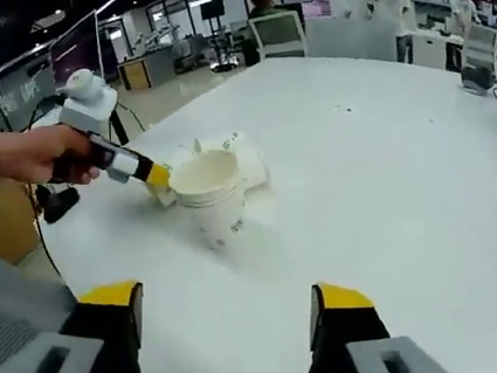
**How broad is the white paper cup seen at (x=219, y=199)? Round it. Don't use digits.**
Six centimetres.

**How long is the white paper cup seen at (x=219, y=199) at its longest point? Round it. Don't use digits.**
Ten centimetres.

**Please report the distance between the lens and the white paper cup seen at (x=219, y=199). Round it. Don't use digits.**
Twenty-three centimetres.

